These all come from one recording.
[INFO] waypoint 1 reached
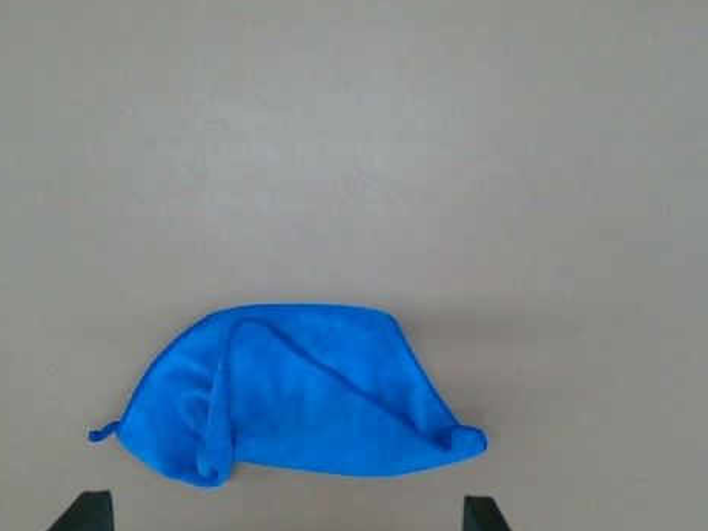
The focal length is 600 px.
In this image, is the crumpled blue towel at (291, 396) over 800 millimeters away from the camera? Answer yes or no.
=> No.
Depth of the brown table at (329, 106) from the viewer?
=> 536 millimeters.
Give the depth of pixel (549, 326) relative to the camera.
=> 558 millimeters.
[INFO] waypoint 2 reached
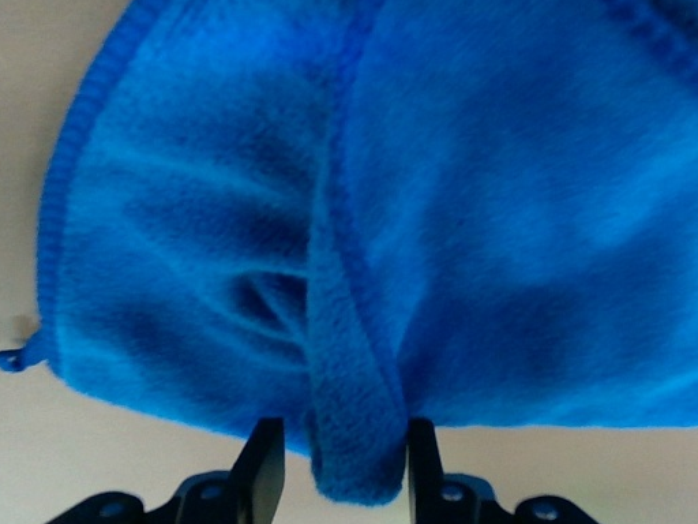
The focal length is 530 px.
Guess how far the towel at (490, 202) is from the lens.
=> 108 millimeters.
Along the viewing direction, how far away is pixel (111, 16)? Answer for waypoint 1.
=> 523 millimeters.
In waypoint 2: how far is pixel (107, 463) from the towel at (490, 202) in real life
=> 214 millimeters.
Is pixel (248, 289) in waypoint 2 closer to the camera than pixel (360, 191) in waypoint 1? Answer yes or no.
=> Yes.
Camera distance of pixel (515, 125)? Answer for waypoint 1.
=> 545 millimeters.
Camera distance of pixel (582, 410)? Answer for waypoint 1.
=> 564 millimeters.
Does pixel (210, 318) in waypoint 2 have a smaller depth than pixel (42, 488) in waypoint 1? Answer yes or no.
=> Yes.
